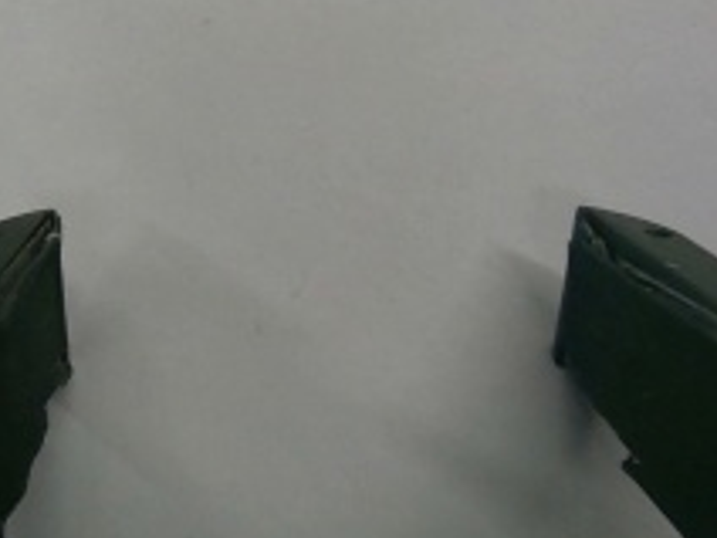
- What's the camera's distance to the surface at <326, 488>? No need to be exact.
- Looks like 11 centimetres.
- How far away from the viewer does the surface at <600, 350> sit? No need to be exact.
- The camera is 9 centimetres from the surface at <600, 350>.
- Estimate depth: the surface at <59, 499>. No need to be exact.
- Depth: 10 centimetres.
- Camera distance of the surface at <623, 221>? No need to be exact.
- I'd estimate 9 centimetres.
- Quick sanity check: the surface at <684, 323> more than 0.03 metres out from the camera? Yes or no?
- Yes
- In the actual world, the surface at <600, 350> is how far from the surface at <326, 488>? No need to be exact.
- Roughly 4 centimetres in a straight line.
